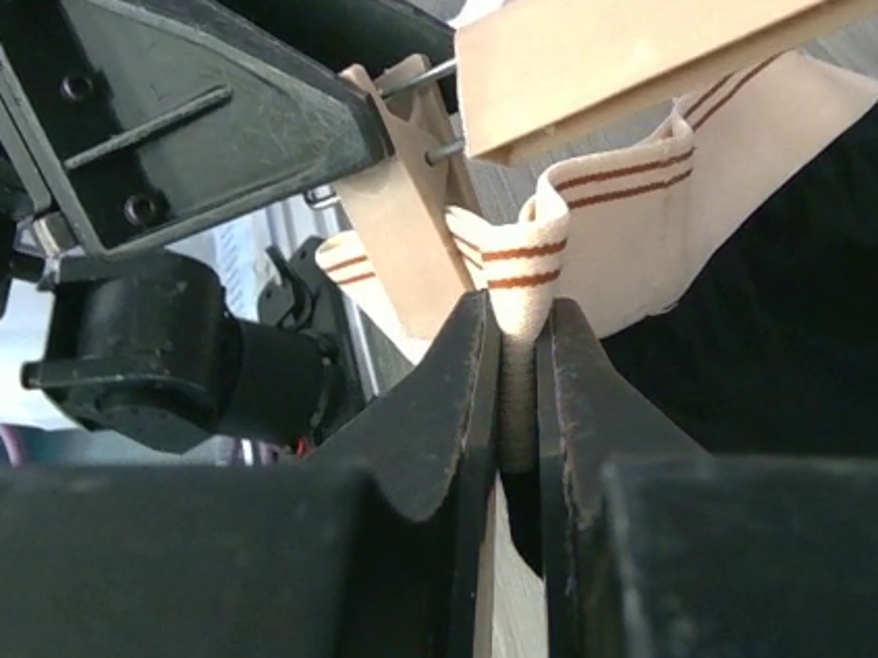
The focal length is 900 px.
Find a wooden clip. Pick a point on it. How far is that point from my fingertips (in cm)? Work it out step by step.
Where the fingertips would meet: pixel (516, 315), depth ≈ 14.9 cm
Wooden clip: pixel (401, 194), depth ≈ 17.5 cm
Forward = object depth − fingertip depth = 17.5 − 14.9 = 2.6 cm
Right of the fingertips ≈ -2.3 cm
Down from the fingertips ≈ -2.0 cm
Distance = √(forward² + right² + down²) = √(2.6² + (-2.3)² + (-2.0)²) = 4.0 cm
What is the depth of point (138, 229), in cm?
20.0
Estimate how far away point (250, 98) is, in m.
0.178
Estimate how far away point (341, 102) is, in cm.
16.6
